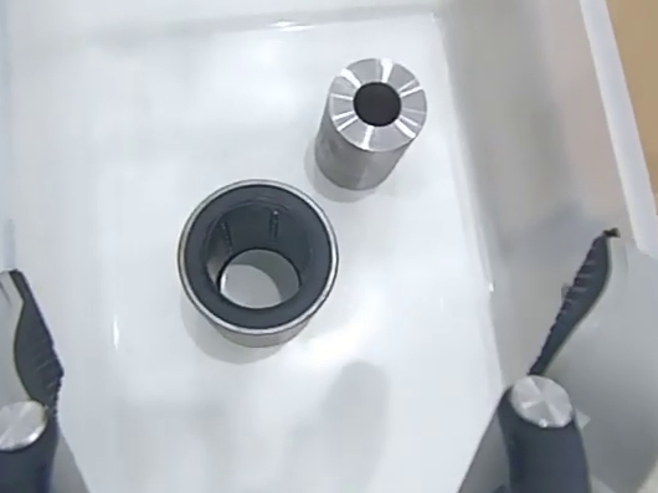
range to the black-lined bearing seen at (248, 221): 0.216 meters
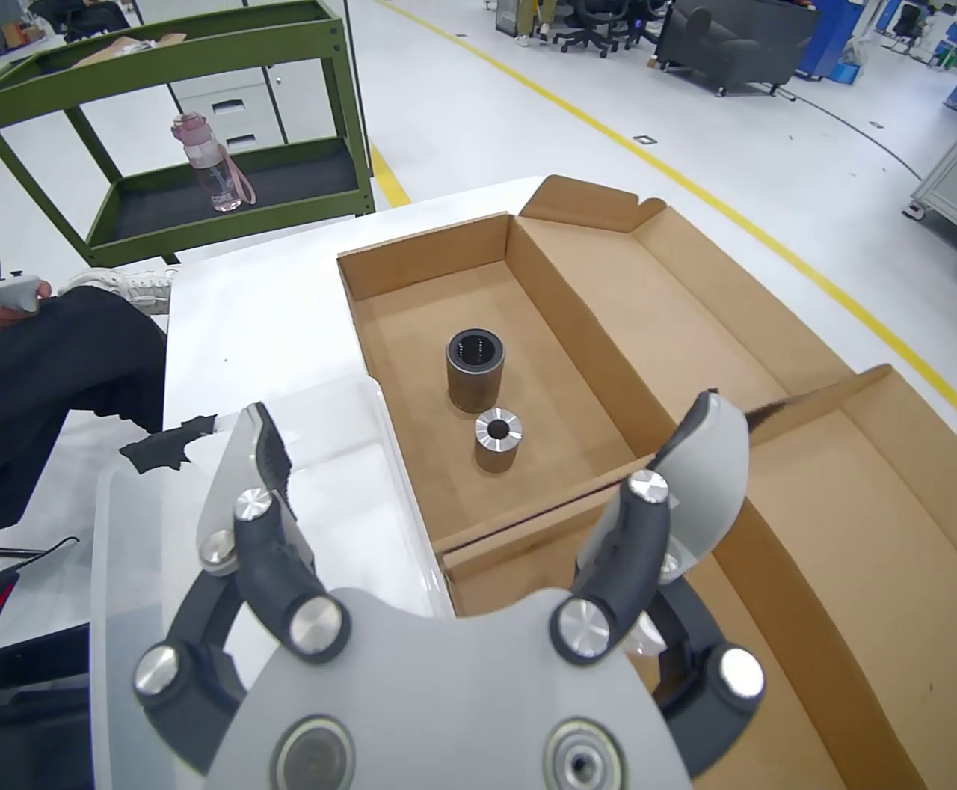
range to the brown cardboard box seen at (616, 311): 0.344 meters
